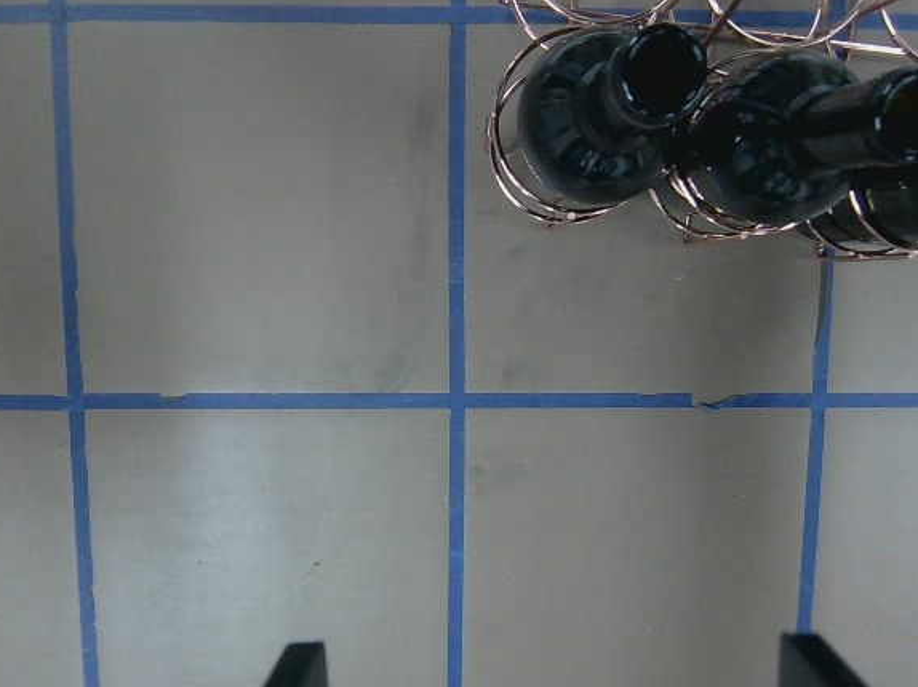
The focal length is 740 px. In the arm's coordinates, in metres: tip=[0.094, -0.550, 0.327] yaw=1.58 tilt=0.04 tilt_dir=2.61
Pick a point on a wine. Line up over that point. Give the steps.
Wine: at (619, 93)
Where the gripper would land: (503, 439)
Gap right in the image ~ 0.029 m
Gap up in the image ~ 0.139 m
Image right, in the arm's axes = (cos(yaw), sin(yaw)) = (cos(1.58), sin(1.58)) = (-0.009, 1.000)
Image up, in the arm's axes = (-sin(yaw), cos(yaw)) = (-1.000, -0.009)
Move = gap right * image right + gap up * image up = 0.029 * (-0.009, 1.000) + 0.139 * (-1.000, -0.009) = (-0.139, 0.028) m
Target = tip + move = (0.094, -0.550) + (-0.139, 0.028) = (-0.045, -0.522) m
Distance to move = sqrt((-0.139)**2 + 0.028**2) = 0.142 m
Lined up before moving (within 0.02 m)? 0.142 >= 0.02, so no
